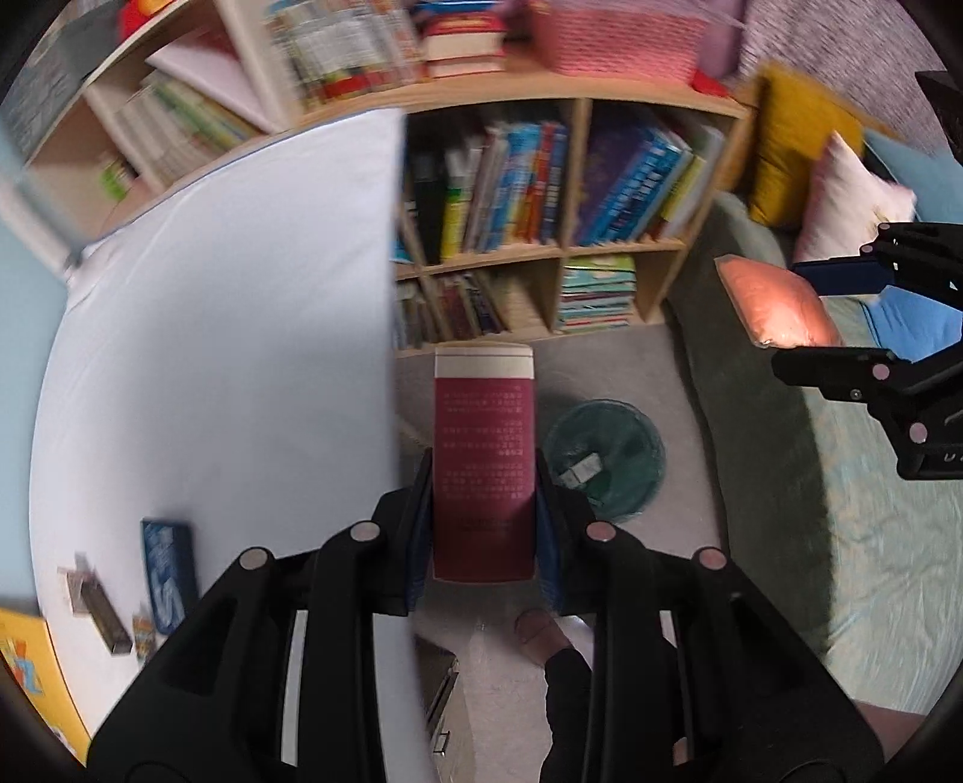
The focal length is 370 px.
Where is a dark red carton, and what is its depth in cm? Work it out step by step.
Location: (484, 457)
Edges: (433, 463), (534, 462)
Size in pixels = √((534 − 433)² + (463 − 462)²) = 101 px
Real size ≈ 2.7 cm
Distance = focal length × real size / size in pixels = 370 × 2.7 / 101 = 9.9 cm
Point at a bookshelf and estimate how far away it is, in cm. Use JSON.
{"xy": [541, 253], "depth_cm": 71.3}
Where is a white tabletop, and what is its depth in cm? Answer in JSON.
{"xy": [229, 336], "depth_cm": 23.8}
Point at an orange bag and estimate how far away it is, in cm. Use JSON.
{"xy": [773, 300], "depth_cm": 10.4}
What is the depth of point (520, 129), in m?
0.470
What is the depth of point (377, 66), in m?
0.364
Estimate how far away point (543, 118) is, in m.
0.475
